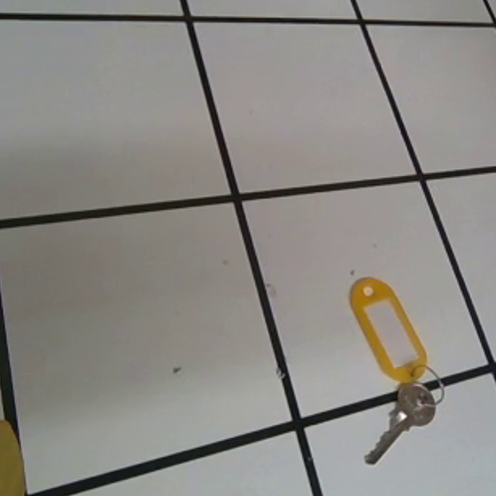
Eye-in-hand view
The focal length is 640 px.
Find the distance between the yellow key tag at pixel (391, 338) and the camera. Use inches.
11.1 inches
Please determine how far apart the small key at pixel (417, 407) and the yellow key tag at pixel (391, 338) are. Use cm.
3.1 centimeters
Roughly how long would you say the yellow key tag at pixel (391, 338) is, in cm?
4.9 centimeters
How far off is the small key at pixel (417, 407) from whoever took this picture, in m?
0.272 meters
